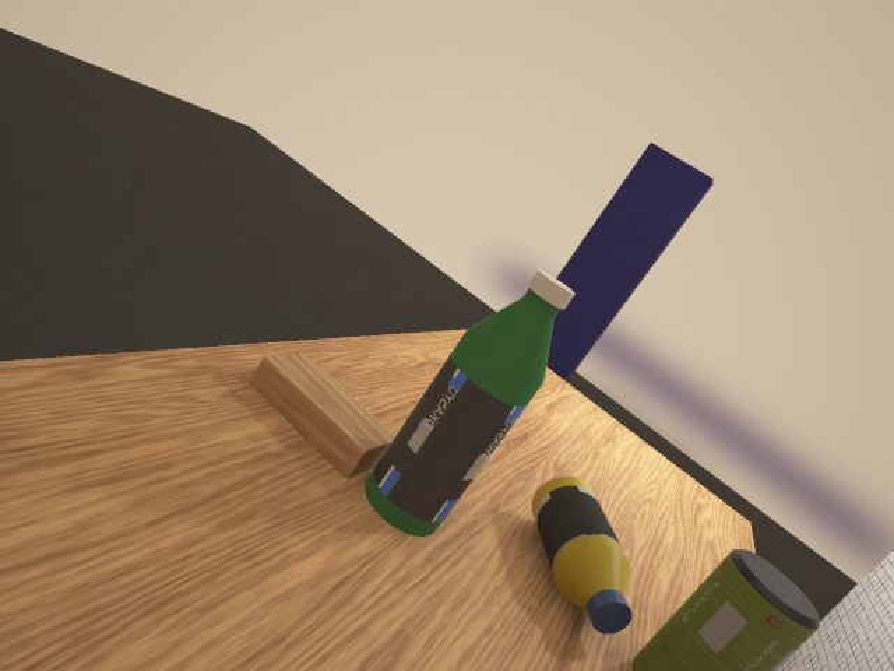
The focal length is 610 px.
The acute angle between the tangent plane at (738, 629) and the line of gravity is 0°.
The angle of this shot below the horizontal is 15°.
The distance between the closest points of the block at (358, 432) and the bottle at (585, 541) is 14.5 centimetres.
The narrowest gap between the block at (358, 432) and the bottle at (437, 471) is 0.5 centimetres.
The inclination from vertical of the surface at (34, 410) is 90°.
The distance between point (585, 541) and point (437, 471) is 14.1 centimetres.
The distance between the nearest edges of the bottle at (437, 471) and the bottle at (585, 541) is 9.4 centimetres.
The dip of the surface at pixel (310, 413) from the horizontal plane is 89°.
